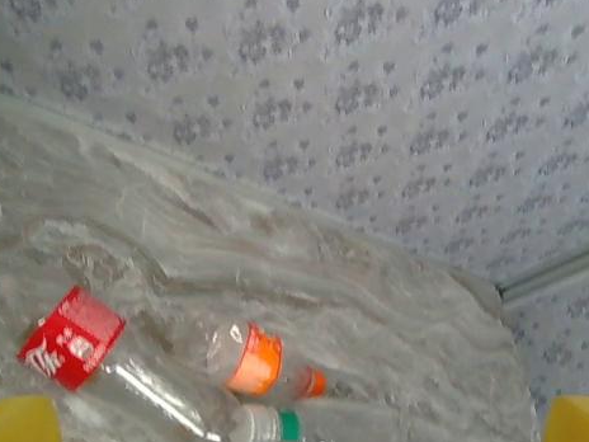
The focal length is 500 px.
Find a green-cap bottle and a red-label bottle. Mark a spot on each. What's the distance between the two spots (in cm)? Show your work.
Green-cap bottle: pixel (283, 424), depth ≈ 41.0 cm
Red-label bottle: pixel (72, 338), depth ≈ 32.5 cm
Gap across the image ≈ 16.3 cm
Depth gap = 41.0 - 32.5 = 8.5 cm
Straight-line distance = sqrt(gap across the image^2 + depth gap^2) = sqrt(16.3^2 + 8.5^2) = 18.4 cm
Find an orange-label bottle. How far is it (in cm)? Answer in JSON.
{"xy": [255, 361], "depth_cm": 41.6}
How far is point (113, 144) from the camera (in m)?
0.496
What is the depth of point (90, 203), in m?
0.449
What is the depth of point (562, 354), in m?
0.815
